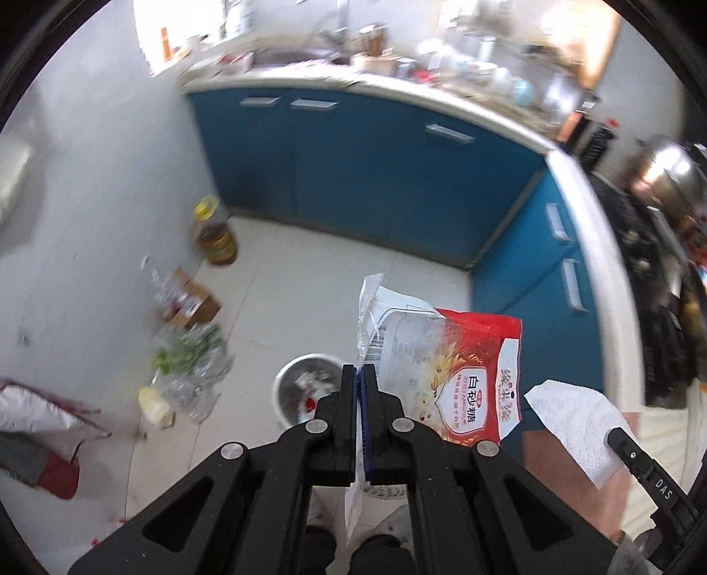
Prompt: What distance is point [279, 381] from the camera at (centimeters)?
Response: Close to 72.6 centimeters.

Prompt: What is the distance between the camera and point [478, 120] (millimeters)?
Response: Looks like 580 millimeters.

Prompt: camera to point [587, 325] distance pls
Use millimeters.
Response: Looks like 390 millimeters.

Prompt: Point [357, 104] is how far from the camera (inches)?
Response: Maybe 24.8 inches.

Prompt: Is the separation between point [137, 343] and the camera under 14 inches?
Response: No.

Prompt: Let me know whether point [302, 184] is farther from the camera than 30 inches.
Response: Yes.

